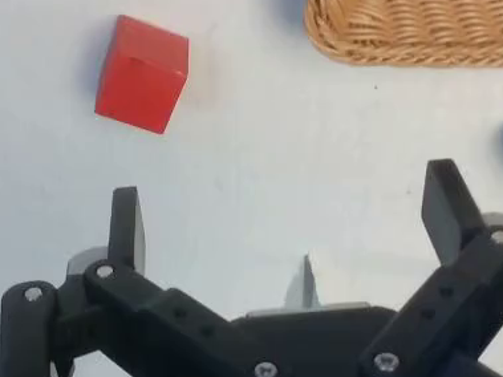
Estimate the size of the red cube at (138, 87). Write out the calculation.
Physical size ~ 6.5 cm
Endpoints: (128, 122), (158, 28)
Size in pixels = sqrt((158 - 128)**2 + (122 - 28)**2) = 99 px
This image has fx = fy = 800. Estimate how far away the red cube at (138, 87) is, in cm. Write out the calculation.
Distance = focal length * physical size / size in pixels = 800 * 6.5 / 99 = 52.5 cm
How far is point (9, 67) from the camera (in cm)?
57.5
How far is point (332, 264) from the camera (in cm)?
71.0
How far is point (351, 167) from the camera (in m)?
0.635
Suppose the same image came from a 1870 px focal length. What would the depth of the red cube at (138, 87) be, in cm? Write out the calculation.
Distance = focal length * physical size / size in pixels = 1870 * 6.5 / 99 = 122.8 cm
